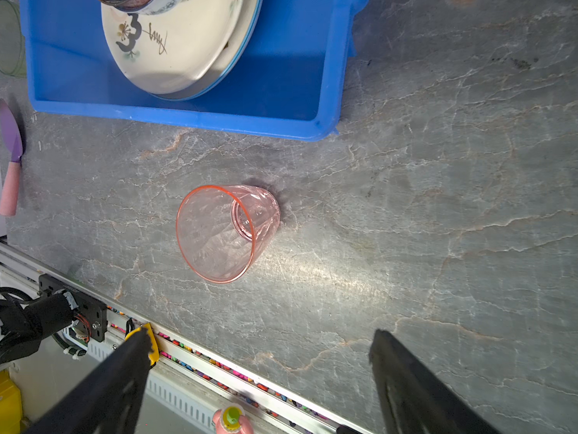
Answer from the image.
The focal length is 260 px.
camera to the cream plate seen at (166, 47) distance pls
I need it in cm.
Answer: 29.0
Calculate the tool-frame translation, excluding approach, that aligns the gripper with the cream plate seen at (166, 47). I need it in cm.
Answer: 10.0 left / 9.7 up
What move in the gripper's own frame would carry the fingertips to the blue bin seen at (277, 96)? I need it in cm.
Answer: 2.2 right / 5.2 up / 23.0 forward
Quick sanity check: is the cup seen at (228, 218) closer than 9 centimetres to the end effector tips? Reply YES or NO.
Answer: NO
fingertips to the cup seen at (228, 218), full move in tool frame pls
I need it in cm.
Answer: 3.5 left / 7.9 down / 21.6 forward
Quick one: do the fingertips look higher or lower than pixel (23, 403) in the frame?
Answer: higher
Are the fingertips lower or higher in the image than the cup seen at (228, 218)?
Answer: lower
